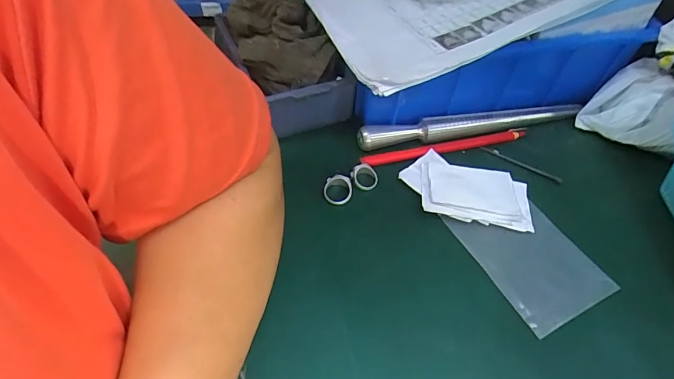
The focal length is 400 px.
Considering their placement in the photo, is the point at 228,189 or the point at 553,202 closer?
the point at 228,189

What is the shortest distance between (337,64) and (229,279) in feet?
0.73

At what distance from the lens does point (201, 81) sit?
186mm

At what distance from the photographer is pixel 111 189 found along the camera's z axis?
17.3 centimetres

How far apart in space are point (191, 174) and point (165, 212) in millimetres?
29

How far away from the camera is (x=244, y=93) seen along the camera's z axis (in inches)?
8.89

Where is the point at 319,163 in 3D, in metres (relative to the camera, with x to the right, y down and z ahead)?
(-0.016, -0.023, 0.355)

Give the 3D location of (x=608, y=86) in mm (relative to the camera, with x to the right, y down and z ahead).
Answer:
(260, -98, 381)

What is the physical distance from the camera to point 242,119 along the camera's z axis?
216 mm

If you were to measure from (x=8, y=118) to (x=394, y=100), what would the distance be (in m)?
0.29

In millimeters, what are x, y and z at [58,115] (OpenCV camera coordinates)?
(-97, -26, 139)

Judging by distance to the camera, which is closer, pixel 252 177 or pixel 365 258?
pixel 252 177

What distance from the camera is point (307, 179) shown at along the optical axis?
1.128ft

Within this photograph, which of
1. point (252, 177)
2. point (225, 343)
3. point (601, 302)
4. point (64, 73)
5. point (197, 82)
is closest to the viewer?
point (64, 73)

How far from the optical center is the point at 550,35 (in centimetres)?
32.9

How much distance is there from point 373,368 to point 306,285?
0.233ft

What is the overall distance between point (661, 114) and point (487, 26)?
0.611ft

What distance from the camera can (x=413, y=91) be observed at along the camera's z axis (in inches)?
13.66

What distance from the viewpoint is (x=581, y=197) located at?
0.34 meters

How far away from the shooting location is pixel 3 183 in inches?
5.00

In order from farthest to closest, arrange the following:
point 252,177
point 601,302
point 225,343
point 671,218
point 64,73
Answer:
point 671,218, point 601,302, point 252,177, point 225,343, point 64,73

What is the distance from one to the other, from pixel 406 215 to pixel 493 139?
0.13 m

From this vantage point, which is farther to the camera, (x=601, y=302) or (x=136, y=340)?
(x=601, y=302)
